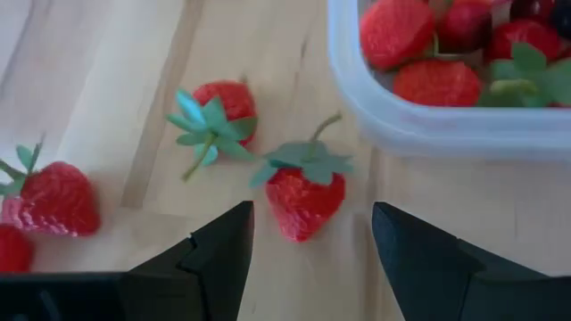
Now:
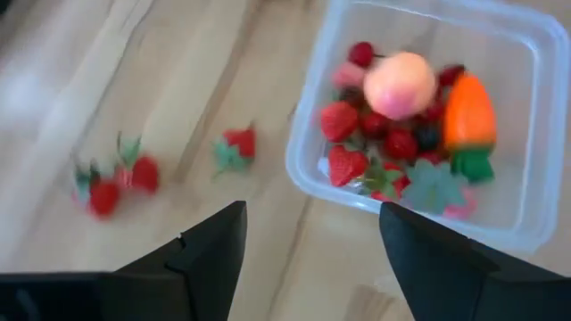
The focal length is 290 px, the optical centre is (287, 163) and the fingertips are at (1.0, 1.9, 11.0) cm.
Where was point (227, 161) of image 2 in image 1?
[206, 140]
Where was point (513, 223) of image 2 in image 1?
out of view
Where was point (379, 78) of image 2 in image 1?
out of view
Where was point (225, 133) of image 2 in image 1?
[196, 90]
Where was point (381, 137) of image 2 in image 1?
[477, 45]
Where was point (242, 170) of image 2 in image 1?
[237, 153]
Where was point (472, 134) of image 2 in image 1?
out of view
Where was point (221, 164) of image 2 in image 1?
[197, 148]
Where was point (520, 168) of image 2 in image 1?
out of view
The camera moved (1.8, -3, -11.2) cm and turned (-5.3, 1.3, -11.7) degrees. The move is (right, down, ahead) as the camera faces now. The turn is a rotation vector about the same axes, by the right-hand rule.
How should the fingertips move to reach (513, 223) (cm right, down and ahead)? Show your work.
In image 1: out of view, so can't triangulate
Depth by eye ~ 23.2 cm
Right of the camera ~ 18.3 cm
Down from the camera ~ 4.8 cm
From the fingertips = (right, down, depth) - fingertips = (18.3, 4.8, 23.2) - (1.0, 1.9, 11.0) = (17.3, 2.9, 12.2) cm
If I closed now, would that point be between the fingertips? no
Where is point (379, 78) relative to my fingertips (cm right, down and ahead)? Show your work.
In image 1: out of view, so can't triangulate
Depth by eye ~ 22.4 cm
Right of the camera = (x - centre x) * depth / focal length = (379 - 287) * 22.4 / 290 = 7.1 cm
Down from the camera = (y - centre y) * depth / focal length = (78 - 163) * 22.4 / 290 = -6.6 cm
From the fingertips = (right, down, depth) - fingertips = (7.1, -6.6, 22.4) - (1.0, 1.9, 11.0) = (6.1, -8.5, 11.4) cm
If I closed now, would that point be between the fingertips? no
